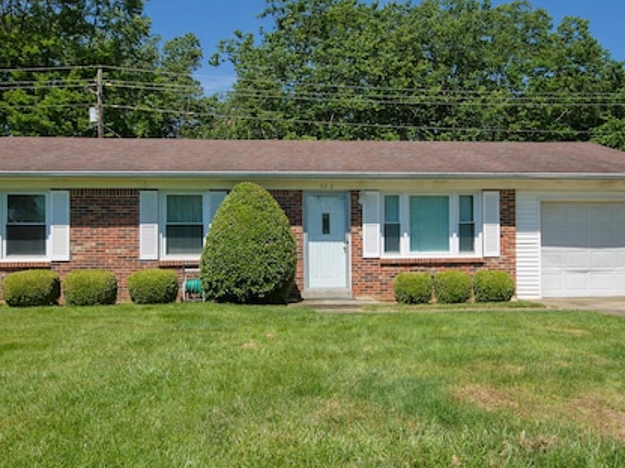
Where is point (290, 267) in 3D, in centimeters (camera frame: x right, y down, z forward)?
(-41, 64, 1137)

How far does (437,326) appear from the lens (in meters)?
8.31

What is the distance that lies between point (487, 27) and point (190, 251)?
30.1 meters

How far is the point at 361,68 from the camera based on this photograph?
98.5 ft

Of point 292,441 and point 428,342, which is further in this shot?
point 428,342

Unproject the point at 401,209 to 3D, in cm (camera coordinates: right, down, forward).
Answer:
(191, -53, 1288)

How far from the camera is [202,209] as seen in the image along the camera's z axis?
12.8 m

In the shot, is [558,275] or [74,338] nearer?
[74,338]

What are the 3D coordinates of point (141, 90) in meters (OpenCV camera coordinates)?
(-8.31, -6.99, 29.46)

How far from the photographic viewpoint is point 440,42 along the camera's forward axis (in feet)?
112

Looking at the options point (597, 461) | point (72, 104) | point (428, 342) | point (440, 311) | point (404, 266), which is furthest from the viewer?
point (72, 104)

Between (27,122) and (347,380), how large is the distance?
24.5 m

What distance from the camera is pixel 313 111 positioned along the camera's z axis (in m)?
29.6

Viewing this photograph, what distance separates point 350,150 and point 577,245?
18.8 feet

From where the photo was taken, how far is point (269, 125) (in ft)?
97.8

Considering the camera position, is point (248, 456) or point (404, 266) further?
point (404, 266)

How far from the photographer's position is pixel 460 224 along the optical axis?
1304 cm

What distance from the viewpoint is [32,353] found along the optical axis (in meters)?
6.61

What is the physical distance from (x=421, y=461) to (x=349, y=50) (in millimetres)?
28696

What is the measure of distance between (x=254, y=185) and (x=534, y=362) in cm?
710

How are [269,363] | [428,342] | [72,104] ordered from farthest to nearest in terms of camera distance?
[72,104]
[428,342]
[269,363]

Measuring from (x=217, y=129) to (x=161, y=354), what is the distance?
28273mm

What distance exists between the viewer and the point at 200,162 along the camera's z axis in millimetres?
13098
